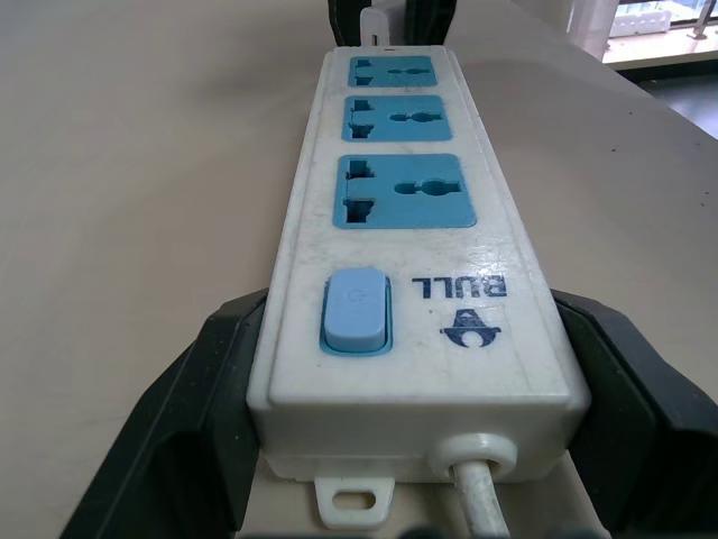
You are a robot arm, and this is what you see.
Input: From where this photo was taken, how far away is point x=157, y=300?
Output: 136 millimeters
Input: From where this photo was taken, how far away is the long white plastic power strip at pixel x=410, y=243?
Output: 97 millimeters
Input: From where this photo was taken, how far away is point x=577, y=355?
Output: 77 millimeters
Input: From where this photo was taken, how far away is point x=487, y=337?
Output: 78 millimeters
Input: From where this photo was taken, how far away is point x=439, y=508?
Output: 89 millimeters
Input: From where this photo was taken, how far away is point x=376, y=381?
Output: 73 millimeters
